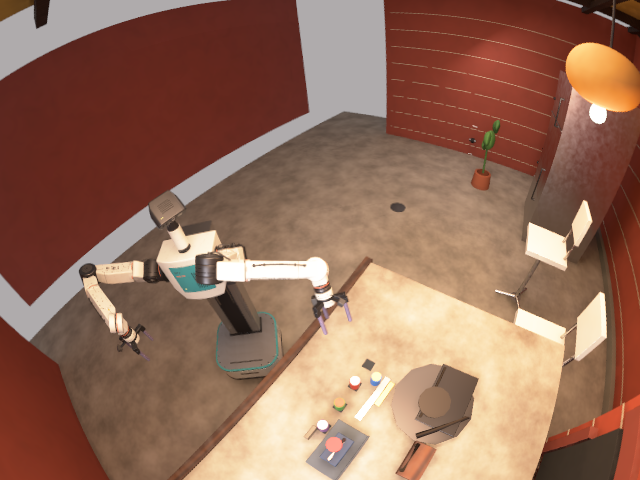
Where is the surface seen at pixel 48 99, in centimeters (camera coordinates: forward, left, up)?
(210.6, 364.2, 188.5)

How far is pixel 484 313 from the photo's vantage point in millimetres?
1202

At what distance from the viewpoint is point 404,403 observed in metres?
0.95

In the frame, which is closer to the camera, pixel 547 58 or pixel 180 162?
pixel 547 58

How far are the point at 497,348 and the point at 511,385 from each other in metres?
0.20

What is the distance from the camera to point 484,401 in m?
0.89

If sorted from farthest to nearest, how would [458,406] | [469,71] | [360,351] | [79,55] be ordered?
[469,71] > [79,55] > [360,351] > [458,406]

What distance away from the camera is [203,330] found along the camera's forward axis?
7.724 ft

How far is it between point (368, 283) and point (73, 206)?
4.31m

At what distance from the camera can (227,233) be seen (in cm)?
336.0

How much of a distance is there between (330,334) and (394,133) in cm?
486.5

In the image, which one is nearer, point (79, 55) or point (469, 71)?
point (79, 55)

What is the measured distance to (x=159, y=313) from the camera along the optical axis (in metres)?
2.52

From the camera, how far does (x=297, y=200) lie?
12.236 feet

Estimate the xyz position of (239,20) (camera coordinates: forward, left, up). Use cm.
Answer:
(399.3, 152.9, 417.0)

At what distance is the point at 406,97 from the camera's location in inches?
176.53

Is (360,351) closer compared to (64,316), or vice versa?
(360,351)

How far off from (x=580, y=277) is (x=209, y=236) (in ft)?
12.24

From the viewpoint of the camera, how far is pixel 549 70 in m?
2.60

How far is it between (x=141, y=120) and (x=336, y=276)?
3806 mm

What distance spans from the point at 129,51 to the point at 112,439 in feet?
15.86

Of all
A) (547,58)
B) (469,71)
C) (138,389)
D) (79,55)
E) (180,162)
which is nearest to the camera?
(138,389)

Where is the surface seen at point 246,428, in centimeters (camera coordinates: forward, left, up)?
(92.8, 29.9, -76.7)
